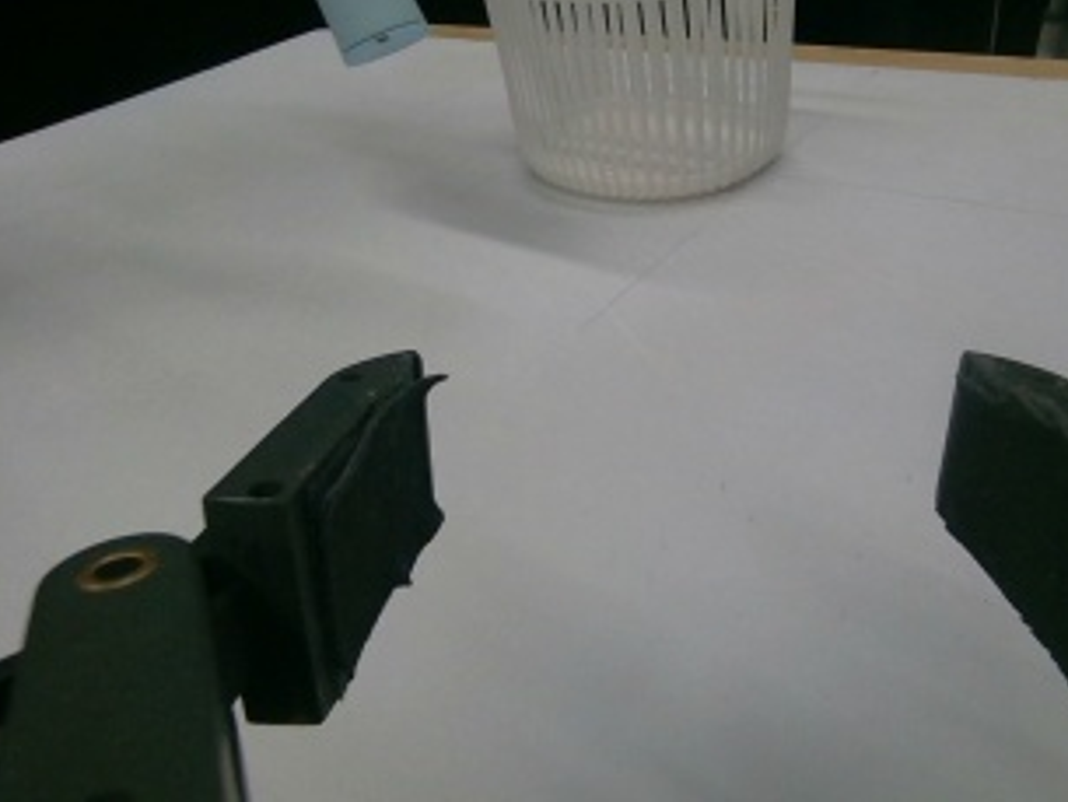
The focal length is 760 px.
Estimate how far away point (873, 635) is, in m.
0.155
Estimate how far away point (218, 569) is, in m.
0.067
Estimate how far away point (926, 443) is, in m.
0.194
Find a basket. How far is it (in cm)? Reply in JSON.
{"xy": [646, 47], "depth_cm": 28.7}
